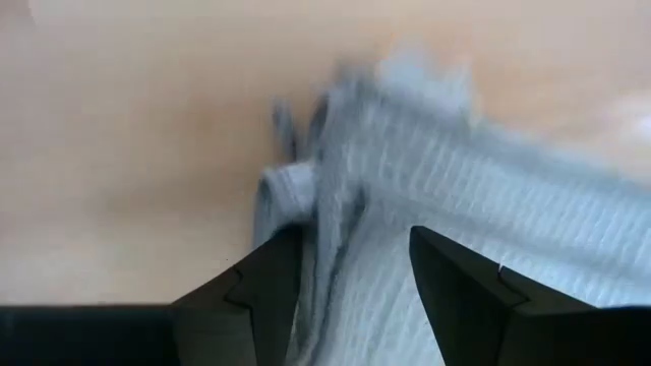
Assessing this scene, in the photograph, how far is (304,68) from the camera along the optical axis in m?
0.113

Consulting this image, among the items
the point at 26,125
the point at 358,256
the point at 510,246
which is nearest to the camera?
the point at 26,125

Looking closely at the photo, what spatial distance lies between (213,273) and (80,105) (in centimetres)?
6.8

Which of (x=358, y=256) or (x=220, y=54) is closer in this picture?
(x=220, y=54)

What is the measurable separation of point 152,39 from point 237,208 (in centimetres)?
5.9

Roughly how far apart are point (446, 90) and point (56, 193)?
13.9 cm

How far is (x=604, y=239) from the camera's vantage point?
169mm

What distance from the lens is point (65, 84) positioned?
0.093m

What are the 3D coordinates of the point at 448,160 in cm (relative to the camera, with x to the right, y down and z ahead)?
(5.0, -1.1, 13.7)

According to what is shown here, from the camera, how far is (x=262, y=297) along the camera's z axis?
0.065m

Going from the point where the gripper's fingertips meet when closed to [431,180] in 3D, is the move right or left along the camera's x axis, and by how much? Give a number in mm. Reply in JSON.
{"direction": "right", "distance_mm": 33}

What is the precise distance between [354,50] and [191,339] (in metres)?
0.105

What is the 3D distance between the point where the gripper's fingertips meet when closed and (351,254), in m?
0.021

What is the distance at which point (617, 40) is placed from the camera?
0.502 feet

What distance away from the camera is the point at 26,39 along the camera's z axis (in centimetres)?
8.9

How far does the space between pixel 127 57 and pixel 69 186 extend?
43 millimetres

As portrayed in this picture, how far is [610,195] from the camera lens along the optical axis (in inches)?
6.59

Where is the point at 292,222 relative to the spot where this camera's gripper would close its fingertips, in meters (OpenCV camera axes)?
(-0.022, -0.007, 0.003)

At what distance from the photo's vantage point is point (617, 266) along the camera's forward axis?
0.569 feet

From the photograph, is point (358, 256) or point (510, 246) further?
point (510, 246)

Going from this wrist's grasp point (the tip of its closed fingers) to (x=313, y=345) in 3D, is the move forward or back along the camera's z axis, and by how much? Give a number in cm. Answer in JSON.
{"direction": "forward", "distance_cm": 2.2}

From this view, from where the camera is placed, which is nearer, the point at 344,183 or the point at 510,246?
the point at 344,183

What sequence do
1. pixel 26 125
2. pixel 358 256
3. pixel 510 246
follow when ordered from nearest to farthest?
pixel 26 125 < pixel 358 256 < pixel 510 246

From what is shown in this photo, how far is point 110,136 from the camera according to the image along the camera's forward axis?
100 millimetres

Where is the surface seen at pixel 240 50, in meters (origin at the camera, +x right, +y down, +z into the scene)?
(-0.028, -0.043, 0.105)

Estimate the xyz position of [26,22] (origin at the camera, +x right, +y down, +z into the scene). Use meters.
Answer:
(-0.081, -0.044, 0.088)

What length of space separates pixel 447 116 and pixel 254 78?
0.077 meters
